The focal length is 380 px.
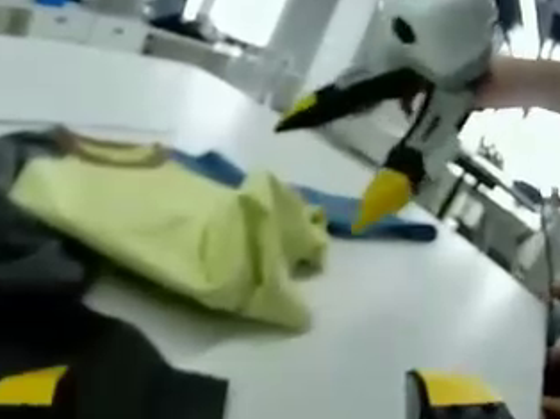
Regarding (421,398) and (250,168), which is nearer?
(421,398)

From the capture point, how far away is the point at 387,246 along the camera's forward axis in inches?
18.35

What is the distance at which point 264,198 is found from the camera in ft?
0.852

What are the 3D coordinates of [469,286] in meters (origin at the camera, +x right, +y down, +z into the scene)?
(0.267, 0.104, 0.475)

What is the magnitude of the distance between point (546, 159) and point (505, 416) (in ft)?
11.599

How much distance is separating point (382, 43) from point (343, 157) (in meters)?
0.567

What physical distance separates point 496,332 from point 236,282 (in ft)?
1.139

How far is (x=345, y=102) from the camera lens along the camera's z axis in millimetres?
295

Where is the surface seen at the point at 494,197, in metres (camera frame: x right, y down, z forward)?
(1.316, -0.081, 2.048)

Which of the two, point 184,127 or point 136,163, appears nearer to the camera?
point 136,163

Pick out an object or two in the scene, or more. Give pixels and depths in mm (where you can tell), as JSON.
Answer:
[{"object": "blue template", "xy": [405, 230], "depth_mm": 518}, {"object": "yellow shirt", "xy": [188, 225]}]

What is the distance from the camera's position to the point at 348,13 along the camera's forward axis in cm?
389.3

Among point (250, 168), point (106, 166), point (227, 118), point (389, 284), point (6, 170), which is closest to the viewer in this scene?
point (6, 170)

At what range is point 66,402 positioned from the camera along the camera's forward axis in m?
0.086

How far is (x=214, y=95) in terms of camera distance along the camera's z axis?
2.797 ft

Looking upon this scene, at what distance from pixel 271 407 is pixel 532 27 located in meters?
4.599

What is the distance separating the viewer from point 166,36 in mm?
2341

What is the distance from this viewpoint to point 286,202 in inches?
11.64
